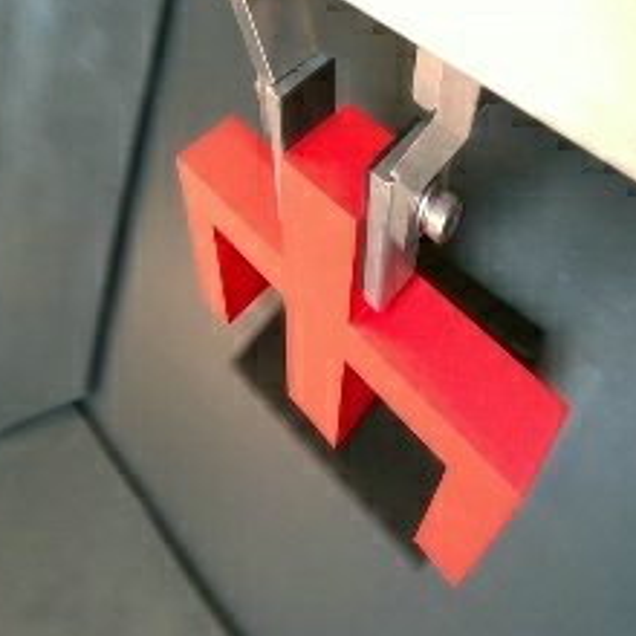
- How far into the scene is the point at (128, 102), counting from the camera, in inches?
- Approximately 11.9 inches
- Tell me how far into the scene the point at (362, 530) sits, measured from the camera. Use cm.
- Approximately 24.7 centimetres
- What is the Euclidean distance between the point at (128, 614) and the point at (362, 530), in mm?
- Approximately 184 millimetres
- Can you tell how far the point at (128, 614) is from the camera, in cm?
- Approximately 31.1 centimetres
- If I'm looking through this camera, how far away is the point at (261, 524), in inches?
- Approximately 11.3 inches
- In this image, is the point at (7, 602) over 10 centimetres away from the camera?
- Yes
